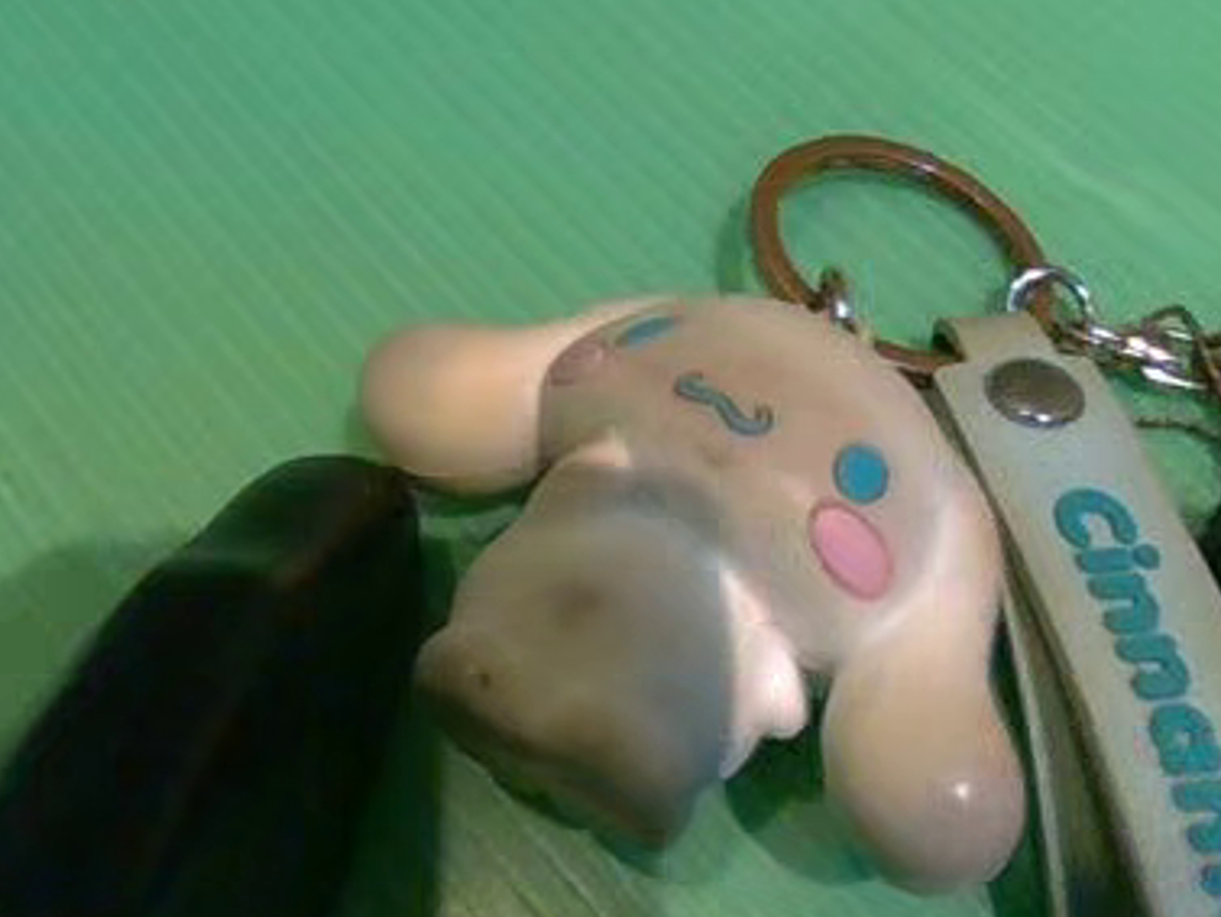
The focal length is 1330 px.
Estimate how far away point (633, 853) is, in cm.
9.3
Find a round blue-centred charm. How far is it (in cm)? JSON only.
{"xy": [859, 464], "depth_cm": 9.0}
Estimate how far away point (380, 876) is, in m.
0.091
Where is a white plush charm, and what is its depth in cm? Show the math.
Location: (753, 526)
Opposite edges: (439, 632), (1000, 574)
Apparent size = sqrt((1000 - 439)^2 + (632 - 574)^2) = 564 px
Physical size ≈ 3.8 cm
Distance = focal length * physical size / apparent size = 1330 * 3.8 / 564 = 9.0 cm
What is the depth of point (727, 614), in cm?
8.5
